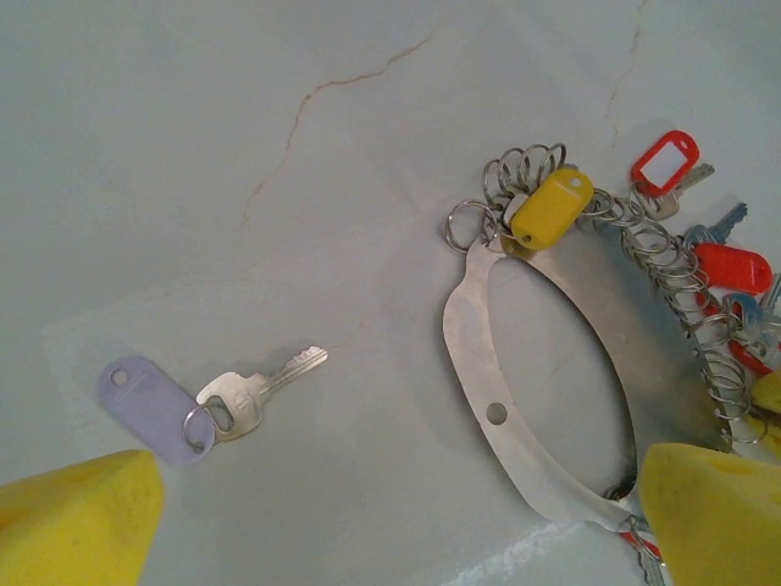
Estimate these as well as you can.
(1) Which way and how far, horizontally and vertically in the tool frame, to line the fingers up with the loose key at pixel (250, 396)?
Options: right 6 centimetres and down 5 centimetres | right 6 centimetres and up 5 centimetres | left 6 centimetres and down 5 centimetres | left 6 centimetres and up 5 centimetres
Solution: left 6 centimetres and down 5 centimetres
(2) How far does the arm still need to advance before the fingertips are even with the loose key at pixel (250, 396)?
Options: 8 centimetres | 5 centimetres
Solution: 8 centimetres
